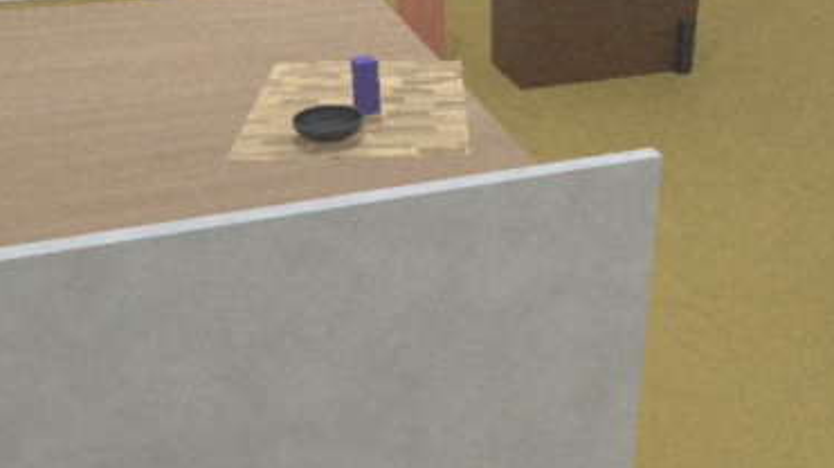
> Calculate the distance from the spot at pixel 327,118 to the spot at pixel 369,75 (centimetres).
8.7 centimeters
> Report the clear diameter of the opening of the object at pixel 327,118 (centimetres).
9.1 centimeters
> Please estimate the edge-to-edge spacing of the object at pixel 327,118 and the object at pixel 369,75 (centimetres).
2.7 centimeters
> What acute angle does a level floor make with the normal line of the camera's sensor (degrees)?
30 deg
